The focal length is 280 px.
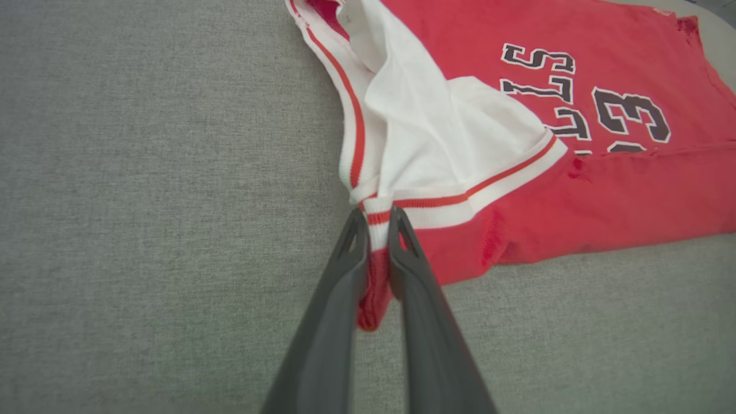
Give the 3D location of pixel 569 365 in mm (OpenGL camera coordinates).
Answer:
(114, -95, -152)

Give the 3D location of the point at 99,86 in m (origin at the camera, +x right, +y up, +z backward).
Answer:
(-0.147, 0.061, -0.147)

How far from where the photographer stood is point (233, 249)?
0.14 meters

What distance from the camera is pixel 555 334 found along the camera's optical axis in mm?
154

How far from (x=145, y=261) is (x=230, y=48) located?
0.426 feet

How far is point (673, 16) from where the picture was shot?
0.28 meters

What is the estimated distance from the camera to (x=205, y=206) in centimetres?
13.8

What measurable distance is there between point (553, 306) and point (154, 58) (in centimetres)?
27.1

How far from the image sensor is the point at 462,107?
0.17m

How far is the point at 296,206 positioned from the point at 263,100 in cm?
6.6

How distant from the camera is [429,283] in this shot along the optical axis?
72mm

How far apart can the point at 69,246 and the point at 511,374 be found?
225mm

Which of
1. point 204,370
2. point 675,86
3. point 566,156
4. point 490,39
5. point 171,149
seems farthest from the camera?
point 675,86

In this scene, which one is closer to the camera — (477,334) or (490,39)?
(477,334)

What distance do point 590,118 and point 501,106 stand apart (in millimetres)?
86

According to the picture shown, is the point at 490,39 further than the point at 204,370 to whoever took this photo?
Yes

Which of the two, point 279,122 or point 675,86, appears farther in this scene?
point 675,86

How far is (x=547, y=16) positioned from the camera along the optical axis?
9.21 inches

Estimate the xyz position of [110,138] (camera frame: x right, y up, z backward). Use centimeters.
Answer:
(-13.2, 3.0, -13.9)

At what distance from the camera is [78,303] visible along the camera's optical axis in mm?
116

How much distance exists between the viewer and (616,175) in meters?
0.19

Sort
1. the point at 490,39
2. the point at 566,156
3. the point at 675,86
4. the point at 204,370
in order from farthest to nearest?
the point at 675,86
the point at 490,39
the point at 566,156
the point at 204,370

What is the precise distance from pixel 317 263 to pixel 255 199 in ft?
0.15
